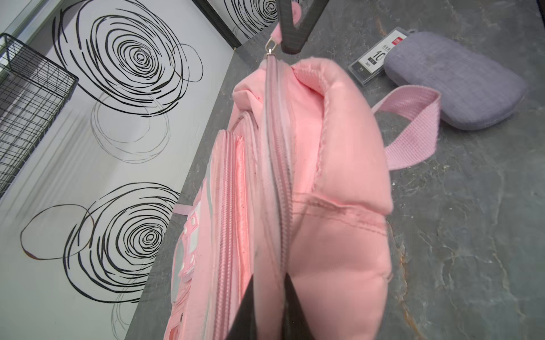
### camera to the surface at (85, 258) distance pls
about 18.8 in

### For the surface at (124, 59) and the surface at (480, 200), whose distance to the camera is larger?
the surface at (124, 59)

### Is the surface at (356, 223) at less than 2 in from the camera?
no

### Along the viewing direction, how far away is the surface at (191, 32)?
about 27.1 in

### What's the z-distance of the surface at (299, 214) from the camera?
about 3.2 in

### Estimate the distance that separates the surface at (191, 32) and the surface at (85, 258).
about 28.9 in

